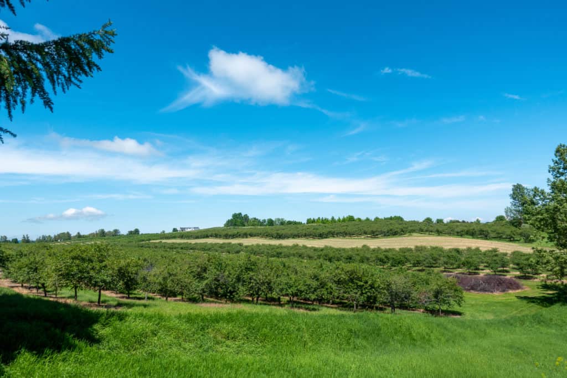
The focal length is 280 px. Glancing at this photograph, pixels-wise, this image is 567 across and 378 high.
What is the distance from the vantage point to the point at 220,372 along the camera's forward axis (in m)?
9.05

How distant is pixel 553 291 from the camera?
52.2 m

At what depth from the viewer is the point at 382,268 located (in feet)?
253

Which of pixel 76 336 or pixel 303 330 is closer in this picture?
pixel 76 336

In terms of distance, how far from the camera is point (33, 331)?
366 inches

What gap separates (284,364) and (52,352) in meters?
7.51

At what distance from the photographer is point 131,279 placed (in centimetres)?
4681

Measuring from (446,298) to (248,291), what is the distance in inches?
1388

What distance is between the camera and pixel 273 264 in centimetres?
6178

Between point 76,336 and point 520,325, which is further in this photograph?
point 520,325

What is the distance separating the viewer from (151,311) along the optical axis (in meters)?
14.7

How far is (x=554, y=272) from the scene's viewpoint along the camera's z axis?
114 feet

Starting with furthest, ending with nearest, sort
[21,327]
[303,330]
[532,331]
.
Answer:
[532,331] > [303,330] > [21,327]

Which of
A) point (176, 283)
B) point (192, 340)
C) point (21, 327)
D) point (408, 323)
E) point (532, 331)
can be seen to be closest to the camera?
point (21, 327)

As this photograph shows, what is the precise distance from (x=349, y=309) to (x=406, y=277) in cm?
1395

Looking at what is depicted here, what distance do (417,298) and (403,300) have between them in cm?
227

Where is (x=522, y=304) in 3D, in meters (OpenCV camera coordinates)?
(37.66, 18.15, 44.78)

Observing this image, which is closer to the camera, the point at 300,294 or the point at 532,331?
the point at 532,331

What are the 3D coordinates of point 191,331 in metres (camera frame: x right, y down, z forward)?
(-4.28, 6.67, 13.27)

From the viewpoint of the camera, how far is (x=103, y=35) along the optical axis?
7.02 meters

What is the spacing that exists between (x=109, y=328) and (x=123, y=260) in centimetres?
3915

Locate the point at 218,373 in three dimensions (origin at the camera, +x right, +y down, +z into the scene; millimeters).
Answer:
(-2038, 5775, 8898)

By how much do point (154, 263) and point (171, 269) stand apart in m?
15.7
